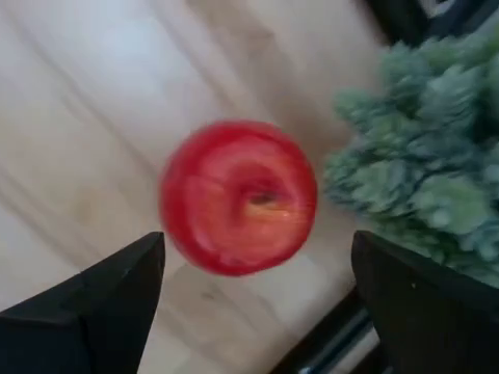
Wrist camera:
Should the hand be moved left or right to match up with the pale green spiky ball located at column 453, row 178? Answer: right
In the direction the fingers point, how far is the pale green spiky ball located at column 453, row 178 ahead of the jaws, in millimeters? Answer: 20 mm
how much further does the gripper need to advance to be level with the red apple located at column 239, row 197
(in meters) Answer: 0.05 m
